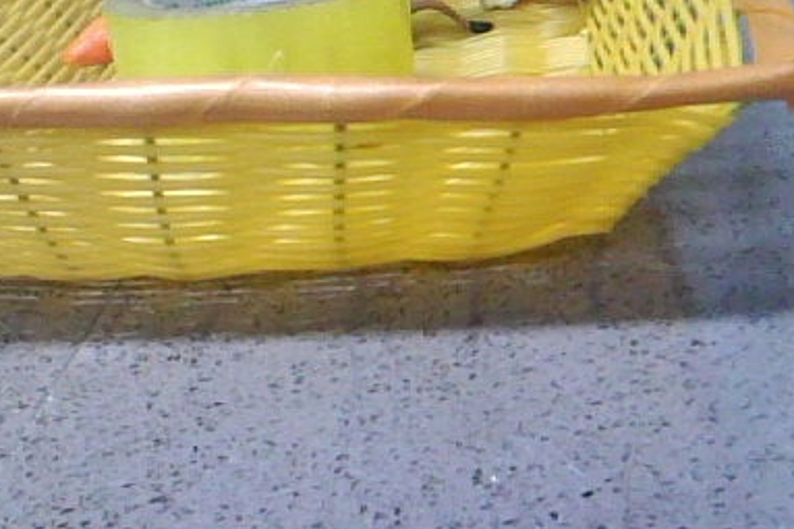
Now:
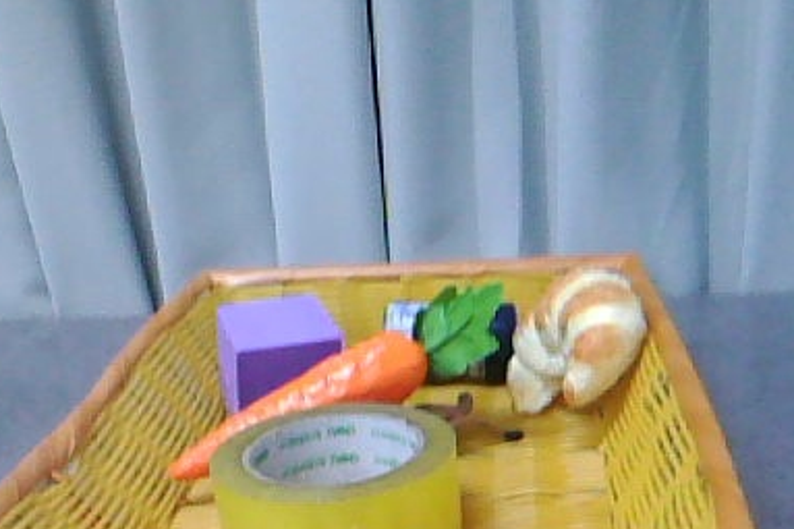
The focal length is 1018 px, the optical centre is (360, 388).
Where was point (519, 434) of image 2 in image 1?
[487, 26]
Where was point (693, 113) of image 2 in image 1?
out of view
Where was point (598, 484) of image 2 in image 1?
[581, 61]
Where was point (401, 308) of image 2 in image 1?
out of view
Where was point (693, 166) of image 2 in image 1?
out of view
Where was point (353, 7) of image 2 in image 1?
out of view
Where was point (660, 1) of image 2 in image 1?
out of view
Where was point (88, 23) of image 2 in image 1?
out of view
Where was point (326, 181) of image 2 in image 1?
out of view
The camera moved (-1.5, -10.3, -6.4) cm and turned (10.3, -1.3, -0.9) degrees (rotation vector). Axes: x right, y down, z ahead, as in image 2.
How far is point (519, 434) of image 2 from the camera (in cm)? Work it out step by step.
Match in image 1: (487, 26)
Lens distortion: small
With the camera's turn undone = (487, 26) rotated by (-10.3, 1.3, 0.9) degrees = (508, 223)
Parallax in y = 223 − 434 = -211 px
Pixels from centre = 223 − 388 = -165 px
Depth = (focal length × move down − pixels from centre × move ahead) / parallax = (1018 × (-10.3) − (-165) × (-6.4)) / (-211) = (-10485.4 − 1056) / (-211) = -11541.4 / (-211) = 54.7 cm
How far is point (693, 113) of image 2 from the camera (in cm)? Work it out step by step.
Match in image 1: out of view, so can't triangulate
Estimated depth ≈ 72.3 cm
